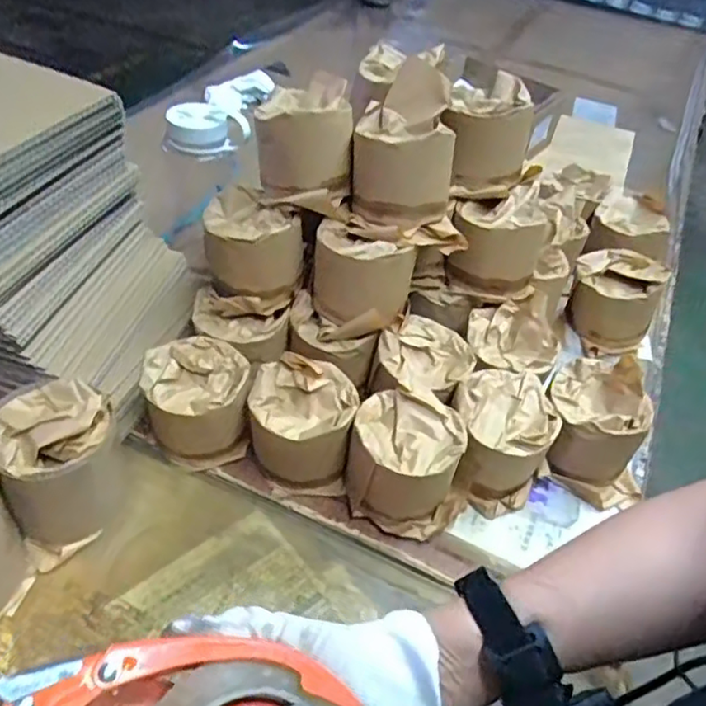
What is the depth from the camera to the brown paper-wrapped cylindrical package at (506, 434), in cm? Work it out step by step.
Edge pixels: (493, 368), (493, 518)
Real span across the view ≈ 14.0 cm
Apparent span = 518 - 368 = 150 px
Focal length ≈ 630 px
Distance from the camera = focal length · real span / apparent span = 630 · 14.0 / 150 = 58.8 cm
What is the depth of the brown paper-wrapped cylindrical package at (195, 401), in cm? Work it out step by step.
Edge pixels: (196, 335), (196, 467)
Real span across the view ≈ 12.2 cm
Apparent span = 467 - 335 = 132 px
Distance from the camera = focal length · real span / apparent span = 630 · 12.2 / 132 = 58.2 cm
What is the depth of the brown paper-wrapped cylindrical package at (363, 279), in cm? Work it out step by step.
Edge pixels: (337, 221), (337, 339)
Real span across the view ≈ 11.4 cm
Apparent span = 339 - 221 = 118 px
Distance from the camera = focal length · real span / apparent span = 630 · 11.4 / 118 = 60.9 cm
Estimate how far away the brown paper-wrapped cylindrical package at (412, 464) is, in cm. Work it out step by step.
Edge pixels: (404, 389), (404, 538)
Real span across the view ≈ 13.3 cm
Apparent span = 538 - 389 = 149 px
Distance from the camera = focal length · real span / apparent span = 630 · 13.3 / 149 = 56.2 cm
